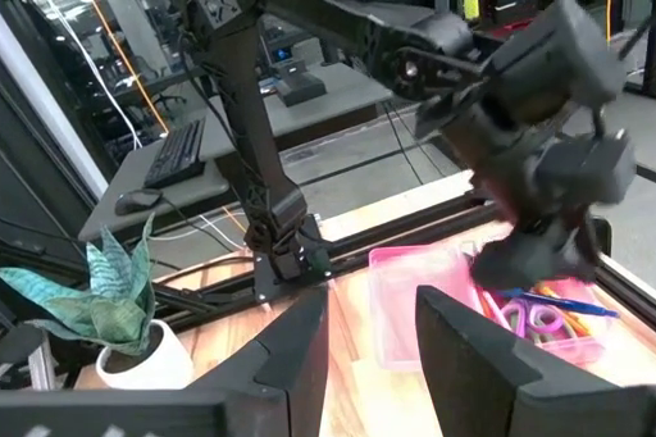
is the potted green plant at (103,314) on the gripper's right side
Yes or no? no
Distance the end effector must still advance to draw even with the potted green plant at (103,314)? approximately 11.5 inches
